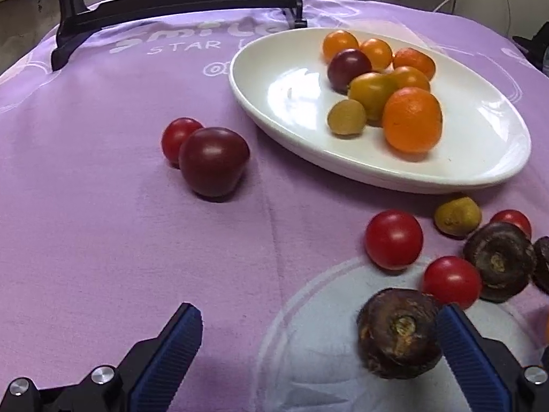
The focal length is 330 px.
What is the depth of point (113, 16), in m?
0.340
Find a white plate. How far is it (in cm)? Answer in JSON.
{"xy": [277, 77], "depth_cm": 27.2}
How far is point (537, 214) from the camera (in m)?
0.214
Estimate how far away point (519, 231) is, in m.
0.156
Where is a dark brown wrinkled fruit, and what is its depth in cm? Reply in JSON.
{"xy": [497, 248], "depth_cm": 15.6}
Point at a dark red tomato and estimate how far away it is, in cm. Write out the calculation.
Pixel: (393, 234)
Opposite edges: (393, 210), (393, 270)
Apparent size = 270 - 210 = 60 px
True size ≈ 3.0 cm
Depth = focal length × true size / apparent size = 330 × 3.0 / 60 = 16.5 cm
